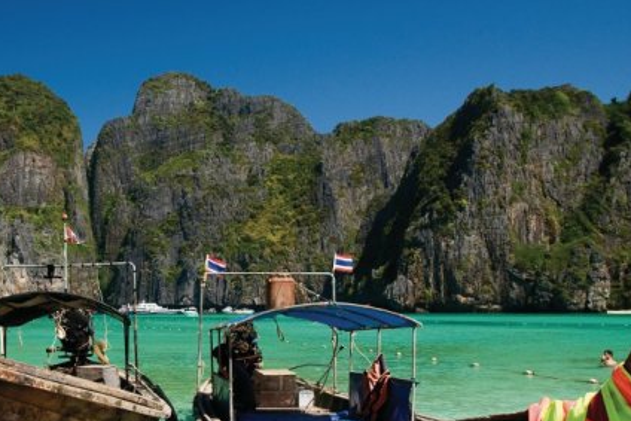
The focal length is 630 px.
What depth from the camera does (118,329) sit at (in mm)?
52325

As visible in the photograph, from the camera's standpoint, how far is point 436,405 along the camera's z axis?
16673 mm

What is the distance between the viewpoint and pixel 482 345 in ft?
124

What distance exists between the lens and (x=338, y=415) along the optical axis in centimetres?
847

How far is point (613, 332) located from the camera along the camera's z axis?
171ft

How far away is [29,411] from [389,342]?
1214 inches

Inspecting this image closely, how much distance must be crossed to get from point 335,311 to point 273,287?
132 centimetres

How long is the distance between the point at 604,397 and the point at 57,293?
572cm

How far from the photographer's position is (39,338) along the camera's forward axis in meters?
42.4

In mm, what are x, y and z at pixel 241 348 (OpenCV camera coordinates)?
(-1025, 1917, 8523)

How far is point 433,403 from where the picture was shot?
17.0 metres

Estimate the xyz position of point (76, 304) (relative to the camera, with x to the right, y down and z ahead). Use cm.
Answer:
(-292, 113, 726)

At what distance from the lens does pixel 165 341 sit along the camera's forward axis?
3965 centimetres

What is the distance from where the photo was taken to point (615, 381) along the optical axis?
2.86 m

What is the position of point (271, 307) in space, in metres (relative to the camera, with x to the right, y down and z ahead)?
(-0.56, 1.19, 7.68)
